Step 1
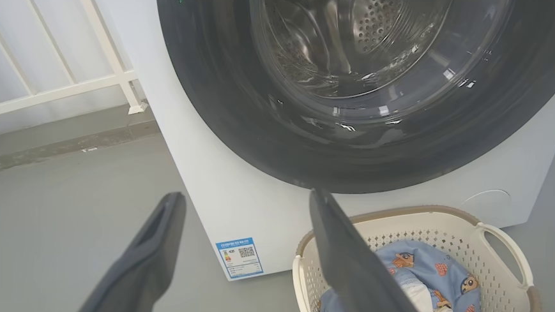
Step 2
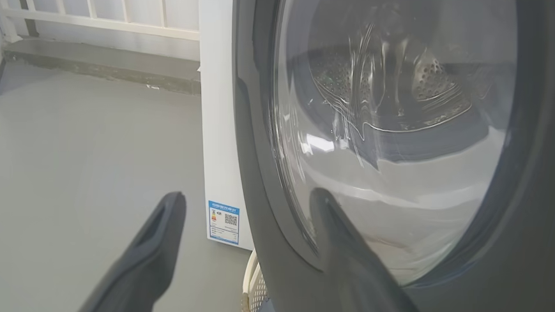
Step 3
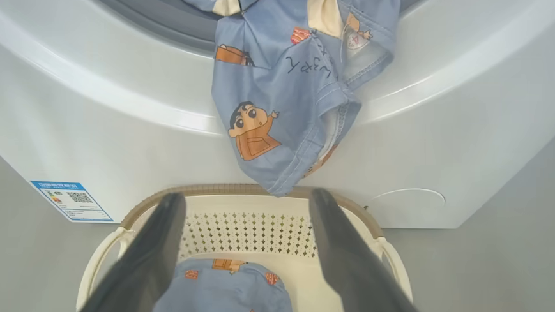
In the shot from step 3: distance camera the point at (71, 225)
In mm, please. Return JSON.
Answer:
{"value_mm": 476}
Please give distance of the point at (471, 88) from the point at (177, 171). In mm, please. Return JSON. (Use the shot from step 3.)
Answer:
{"value_mm": 284}
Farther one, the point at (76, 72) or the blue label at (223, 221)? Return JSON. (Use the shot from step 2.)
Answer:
{"value": "point at (76, 72)"}
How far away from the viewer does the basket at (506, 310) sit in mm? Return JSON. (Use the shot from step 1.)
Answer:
{"value_mm": 423}
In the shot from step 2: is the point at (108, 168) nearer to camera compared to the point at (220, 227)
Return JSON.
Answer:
{"value": false}
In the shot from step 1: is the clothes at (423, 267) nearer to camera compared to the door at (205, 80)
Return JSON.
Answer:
{"value": false}
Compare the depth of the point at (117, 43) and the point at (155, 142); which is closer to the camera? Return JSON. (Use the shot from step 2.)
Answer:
{"value": "point at (155, 142)"}
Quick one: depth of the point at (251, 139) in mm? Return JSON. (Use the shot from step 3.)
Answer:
{"value_mm": 250}
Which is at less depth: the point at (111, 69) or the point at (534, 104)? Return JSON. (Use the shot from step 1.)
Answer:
{"value": "point at (534, 104)"}
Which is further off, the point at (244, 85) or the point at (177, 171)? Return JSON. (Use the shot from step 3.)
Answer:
{"value": "point at (177, 171)"}
